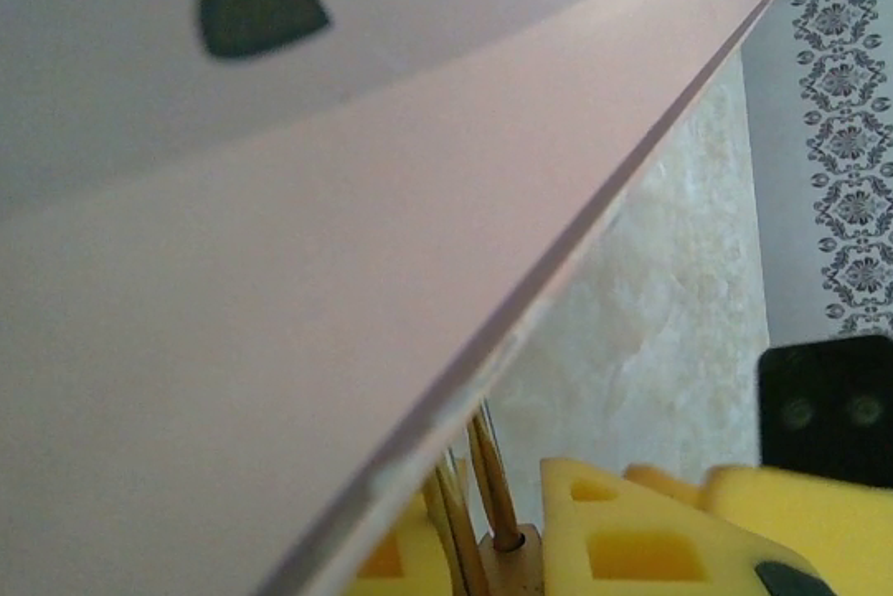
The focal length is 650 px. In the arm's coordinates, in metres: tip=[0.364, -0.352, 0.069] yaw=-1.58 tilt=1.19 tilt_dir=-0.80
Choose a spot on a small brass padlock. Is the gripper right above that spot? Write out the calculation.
Small brass padlock: at (525, 580)
Where the gripper would land: (260, 468)
Error right in the image: about -0.006 m (measured in the arm's xy plane; from this camera angle, the point appears right of the landing spot)
Error up in the image: about -0.011 m
Image right, in the arm's axes = (cos(yaw), sin(yaw)) = (cos(-1.58), sin(-1.58)) = (-0.009, -1.000)
Image up, in the arm's axes = (-sin(yaw), cos(yaw)) = (1.000, -0.009)
Move = error right * image right + error up * image up = -0.006 * (-0.009, -1.000) + (-0.011) * (1.000, -0.009) = (-0.011, 0.006) m
New position = tip + move = (0.364, -0.352) + (-0.011, 0.006) = (0.353, -0.346) m
Distance to move = sqrt((-0.011)^2 + 0.006^2) = 0.013 m
Lined up (within 0.02 m)? 0.013 < 0.02, so yes
